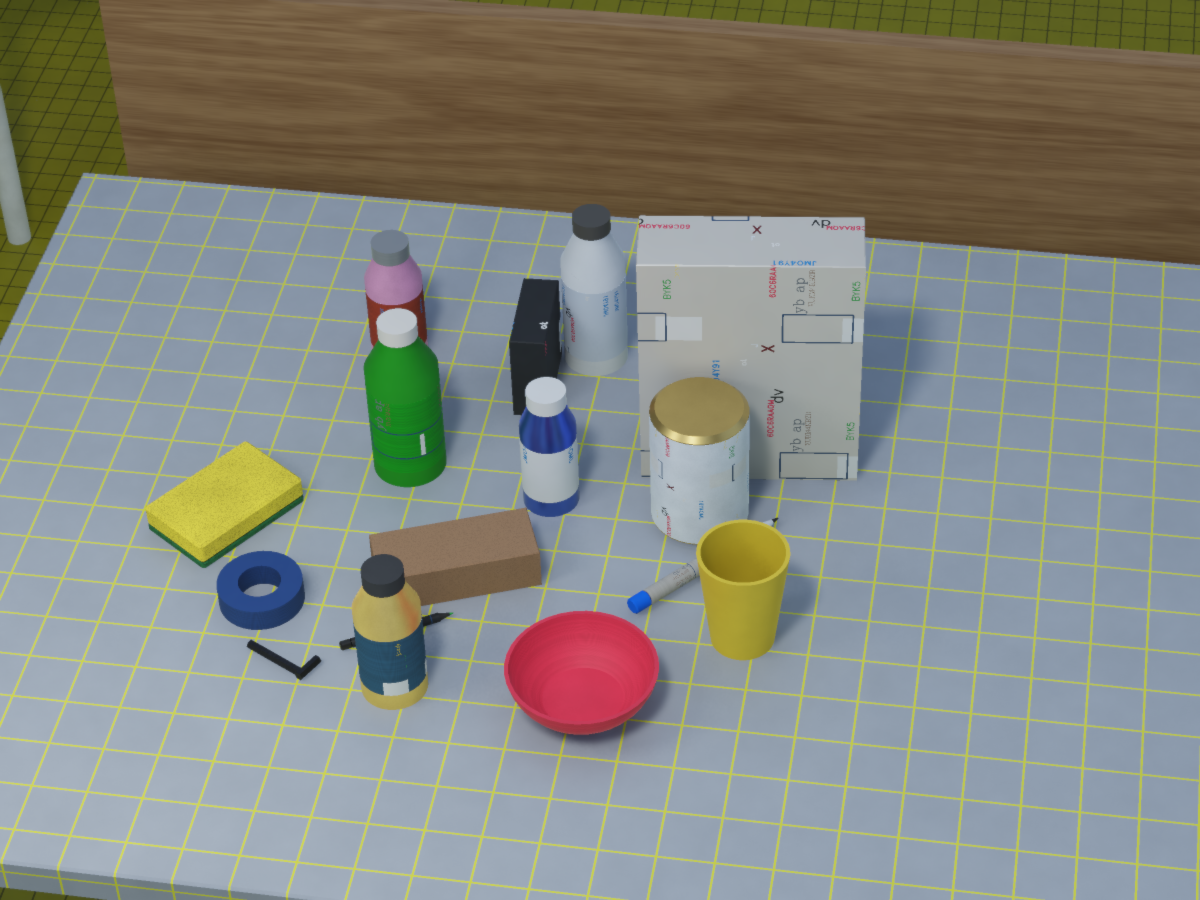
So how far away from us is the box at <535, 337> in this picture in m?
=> 2.27 m.
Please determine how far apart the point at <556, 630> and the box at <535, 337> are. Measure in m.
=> 0.27 m.
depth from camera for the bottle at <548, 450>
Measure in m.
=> 2.19 m.
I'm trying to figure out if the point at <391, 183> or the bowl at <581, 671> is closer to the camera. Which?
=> The bowl at <581, 671>.
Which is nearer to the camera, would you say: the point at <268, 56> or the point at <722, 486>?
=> The point at <722, 486>.
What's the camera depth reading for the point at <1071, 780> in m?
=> 2.03 m.
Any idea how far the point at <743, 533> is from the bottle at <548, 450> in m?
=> 0.17 m.
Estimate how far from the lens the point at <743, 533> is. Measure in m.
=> 2.11 m.
